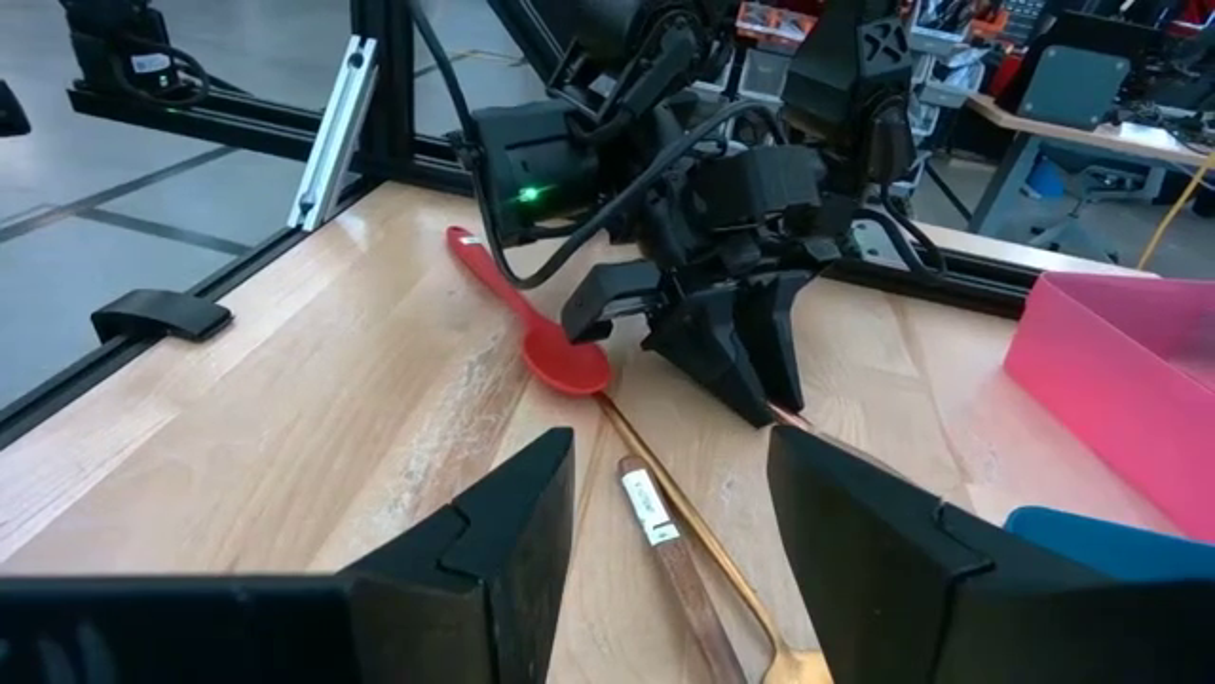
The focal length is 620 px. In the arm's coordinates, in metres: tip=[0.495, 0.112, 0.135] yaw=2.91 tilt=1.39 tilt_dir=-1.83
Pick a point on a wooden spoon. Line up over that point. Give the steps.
Wooden spoon: pixel (688, 572)
Going straight down, the gripper lands: below the image
Offset right in the image ≈ 0.040 m
Offset up in the image ≈ 0.080 m
Image right, in the arm's axes = (cos(yaw), sin(yaw)) = (cos(2.91), sin(2.91)) = (-0.973, 0.230)
Image up, in the arm's axes = (-sin(yaw), cos(yaw)) = (-0.230, -0.973)
Move = offset right × image right + offset up × image up = 0.040 × (-0.973, 0.230) + 0.080 × (-0.230, -0.973) = (-0.057, -0.069) m
Target = tip + move = (0.495, 0.112) + (-0.057, -0.069) = (0.438, 0.043) m
Length of the move = √((-0.057)² + (-0.069)²) = 0.089 m
Lined up already (within 0.02 m)? 0.089 ≥ 0.02, so no
